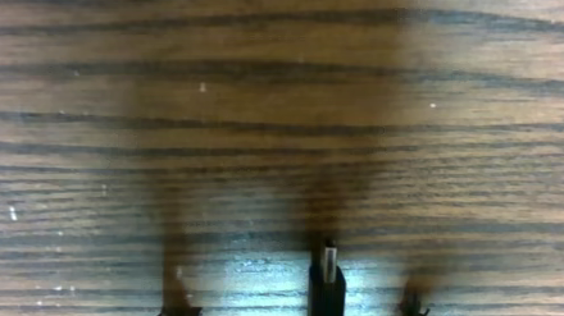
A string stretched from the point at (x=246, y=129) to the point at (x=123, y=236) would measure 3.6 cm.
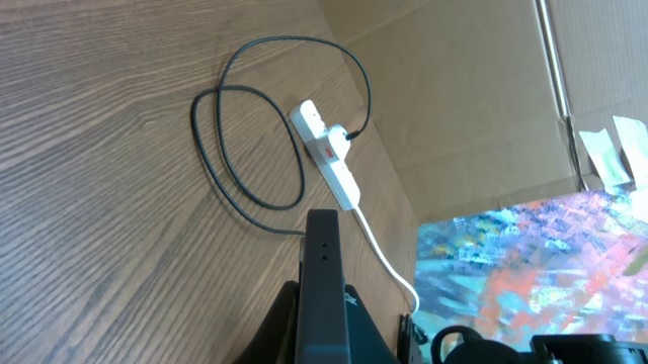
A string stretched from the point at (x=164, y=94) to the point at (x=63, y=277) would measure 19.0 cm.
